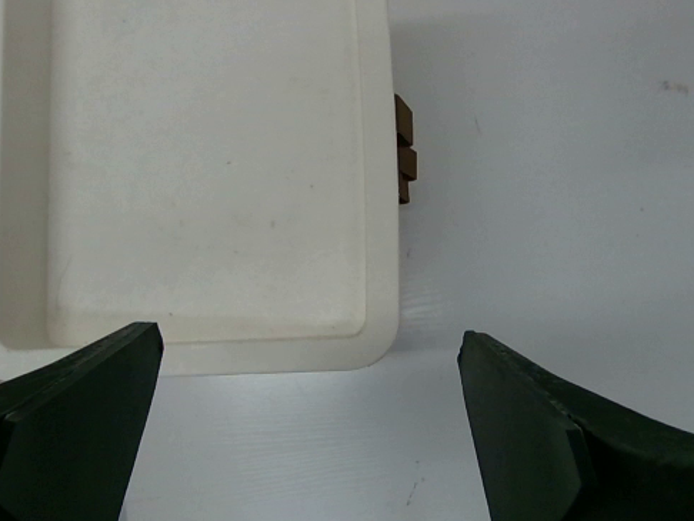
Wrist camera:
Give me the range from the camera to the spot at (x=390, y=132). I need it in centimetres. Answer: 27.8 cm.
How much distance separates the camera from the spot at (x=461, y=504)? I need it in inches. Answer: 18.8 in.
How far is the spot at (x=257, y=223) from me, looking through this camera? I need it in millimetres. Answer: 279 mm.
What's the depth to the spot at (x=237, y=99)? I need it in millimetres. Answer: 288 mm.
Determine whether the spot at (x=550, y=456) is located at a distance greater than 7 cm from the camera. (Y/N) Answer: Y.
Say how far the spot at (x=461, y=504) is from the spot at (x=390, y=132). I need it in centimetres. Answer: 34.7 cm.
